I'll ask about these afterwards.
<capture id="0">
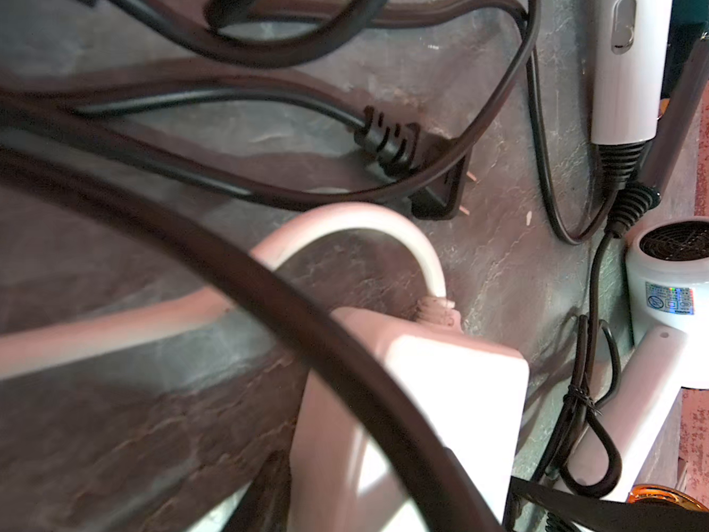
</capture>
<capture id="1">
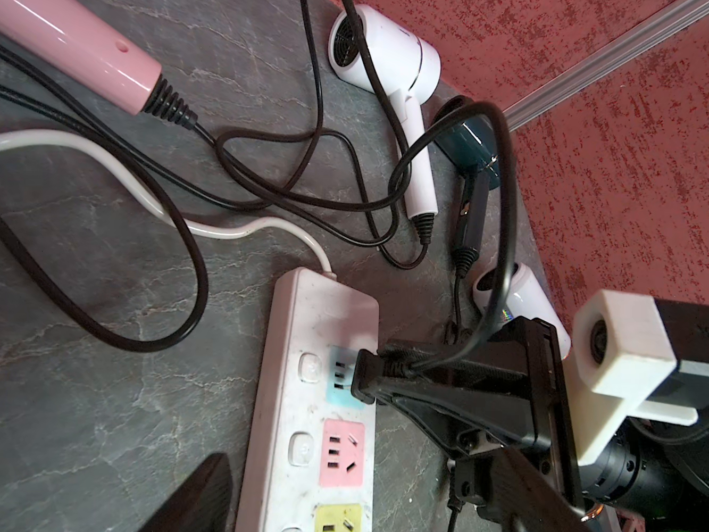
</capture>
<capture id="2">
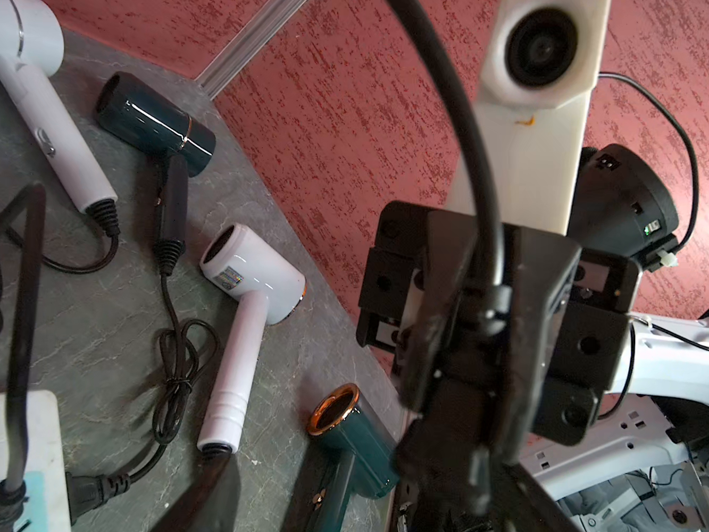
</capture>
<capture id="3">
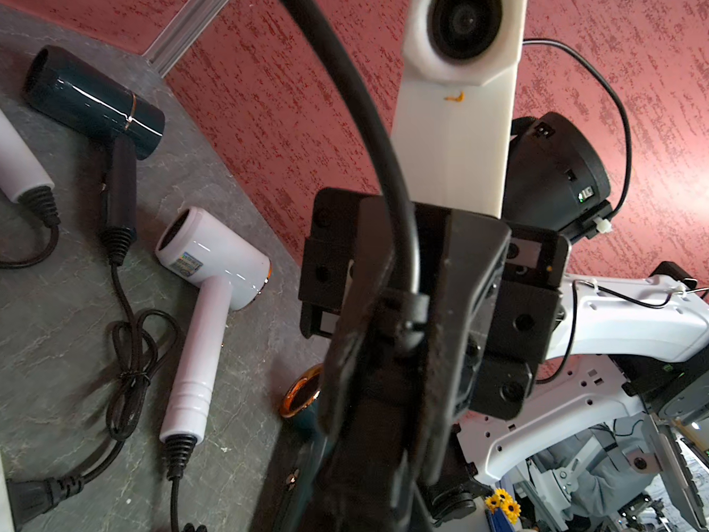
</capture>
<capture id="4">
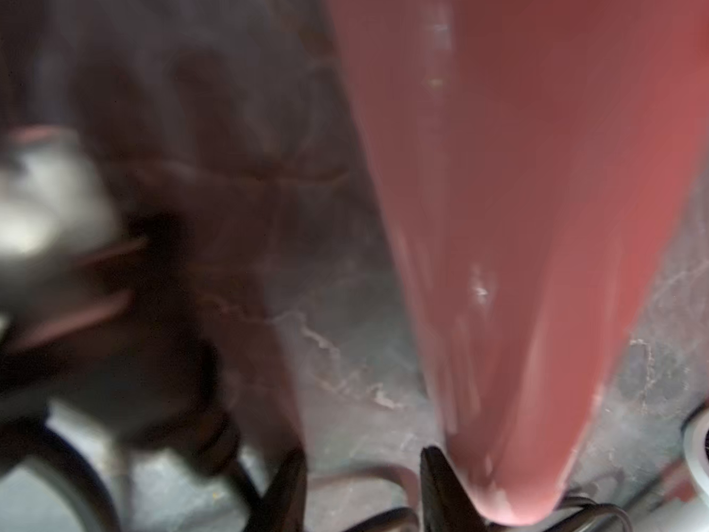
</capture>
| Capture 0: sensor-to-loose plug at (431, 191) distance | 4.4 in |
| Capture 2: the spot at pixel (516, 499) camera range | 3.0 in |
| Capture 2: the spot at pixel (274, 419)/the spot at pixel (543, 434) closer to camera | the spot at pixel (543, 434) |
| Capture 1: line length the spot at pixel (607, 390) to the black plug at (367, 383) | 4.5 in |
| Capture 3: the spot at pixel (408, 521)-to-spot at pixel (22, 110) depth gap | 11.9 in |
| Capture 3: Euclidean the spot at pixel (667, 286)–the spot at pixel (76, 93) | 24.7 in |
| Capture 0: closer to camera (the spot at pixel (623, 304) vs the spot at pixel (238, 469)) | the spot at pixel (238, 469) |
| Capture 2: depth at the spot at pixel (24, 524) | 7.2 in |
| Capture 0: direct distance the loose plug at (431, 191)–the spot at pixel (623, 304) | 11.1 in |
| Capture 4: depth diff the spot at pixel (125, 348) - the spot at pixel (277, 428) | -1.0 in |
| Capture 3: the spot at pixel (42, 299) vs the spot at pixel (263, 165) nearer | the spot at pixel (42, 299) |
